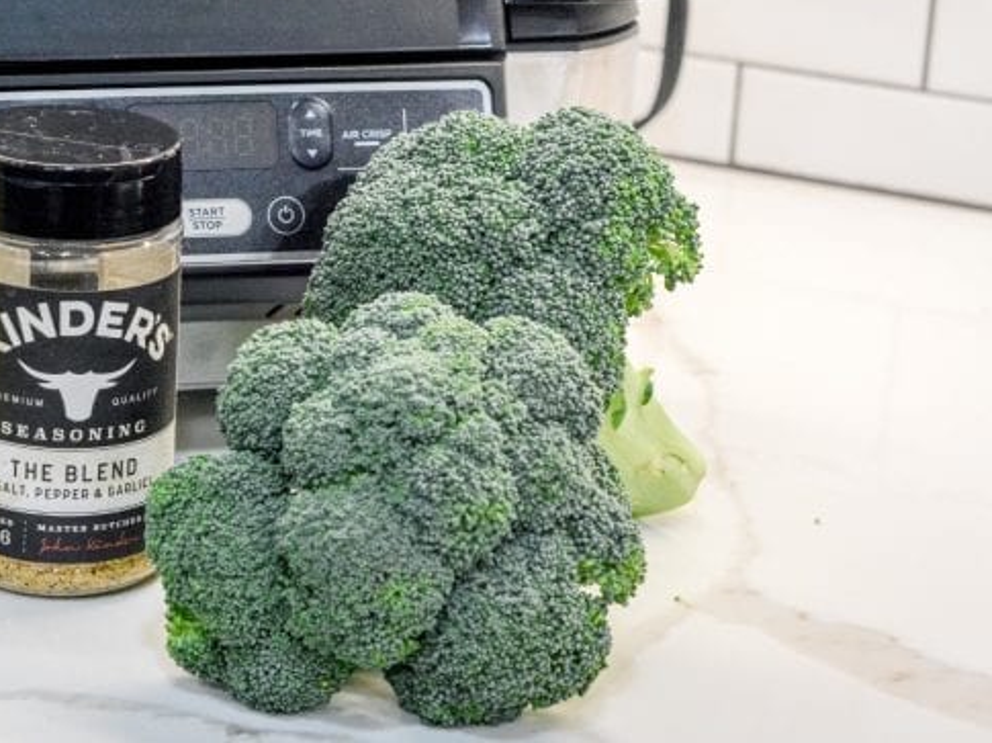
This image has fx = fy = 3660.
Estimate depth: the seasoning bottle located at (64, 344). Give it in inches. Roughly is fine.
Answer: 43 in
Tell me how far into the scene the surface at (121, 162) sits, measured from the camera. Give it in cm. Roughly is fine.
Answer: 108 cm
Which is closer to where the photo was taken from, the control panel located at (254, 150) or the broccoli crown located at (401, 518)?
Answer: the broccoli crown
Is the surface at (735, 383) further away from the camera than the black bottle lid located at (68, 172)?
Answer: yes
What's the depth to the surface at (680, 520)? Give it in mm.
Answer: 1211 mm
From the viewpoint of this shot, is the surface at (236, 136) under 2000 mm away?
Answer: yes
